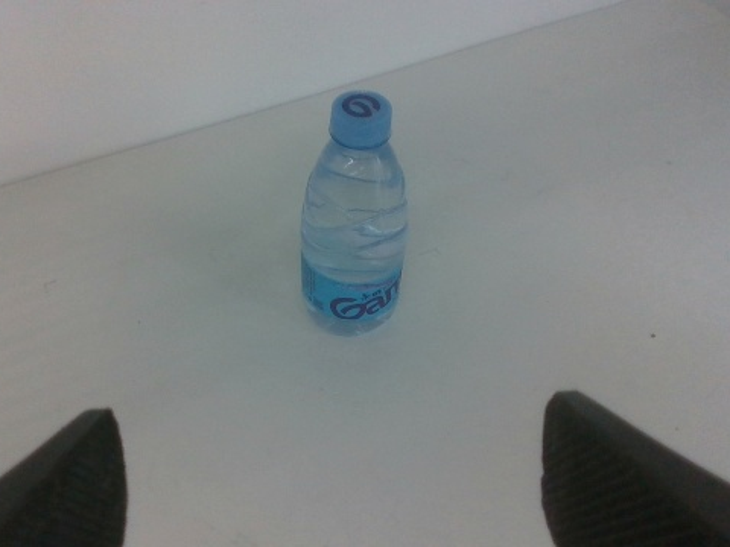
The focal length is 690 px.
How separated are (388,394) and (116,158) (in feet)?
1.041

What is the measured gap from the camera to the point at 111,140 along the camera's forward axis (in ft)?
1.869

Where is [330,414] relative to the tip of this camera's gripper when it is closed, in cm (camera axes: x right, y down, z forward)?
(-1.7, 5.5, 30.1)

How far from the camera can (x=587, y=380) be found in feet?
1.456

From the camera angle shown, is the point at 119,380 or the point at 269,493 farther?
the point at 119,380

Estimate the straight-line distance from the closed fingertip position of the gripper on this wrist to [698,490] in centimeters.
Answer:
5.6

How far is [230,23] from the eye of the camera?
21.67 inches

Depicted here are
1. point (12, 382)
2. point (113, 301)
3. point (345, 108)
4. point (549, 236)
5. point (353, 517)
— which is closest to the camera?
point (345, 108)

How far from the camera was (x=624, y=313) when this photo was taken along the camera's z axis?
0.480 m

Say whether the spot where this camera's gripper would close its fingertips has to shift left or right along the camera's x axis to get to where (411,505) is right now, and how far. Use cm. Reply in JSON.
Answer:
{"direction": "right", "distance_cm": 3.0}

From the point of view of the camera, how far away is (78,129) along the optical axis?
54.7 centimetres

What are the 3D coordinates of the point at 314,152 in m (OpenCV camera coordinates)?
(-0.044, -0.103, 0.587)

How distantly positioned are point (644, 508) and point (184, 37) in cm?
52.8

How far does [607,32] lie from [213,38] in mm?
409

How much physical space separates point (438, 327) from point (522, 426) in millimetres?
85

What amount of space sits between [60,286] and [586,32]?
56.4cm

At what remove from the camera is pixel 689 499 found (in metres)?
0.084

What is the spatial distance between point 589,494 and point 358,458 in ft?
1.014

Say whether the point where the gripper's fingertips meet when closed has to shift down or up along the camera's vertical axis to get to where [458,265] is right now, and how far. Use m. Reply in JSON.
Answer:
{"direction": "up", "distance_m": 0.037}

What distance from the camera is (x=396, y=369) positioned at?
0.444 m

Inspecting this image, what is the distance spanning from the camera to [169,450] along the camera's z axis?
399 millimetres

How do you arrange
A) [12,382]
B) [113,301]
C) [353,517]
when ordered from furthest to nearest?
[113,301] > [12,382] > [353,517]

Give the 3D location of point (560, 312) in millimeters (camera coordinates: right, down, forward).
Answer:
(132, 26, 479)

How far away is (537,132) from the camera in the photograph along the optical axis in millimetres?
611

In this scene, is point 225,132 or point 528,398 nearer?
point 528,398

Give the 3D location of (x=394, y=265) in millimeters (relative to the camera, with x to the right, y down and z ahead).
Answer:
(18, -5, 415)

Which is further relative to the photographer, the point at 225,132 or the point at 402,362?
the point at 225,132
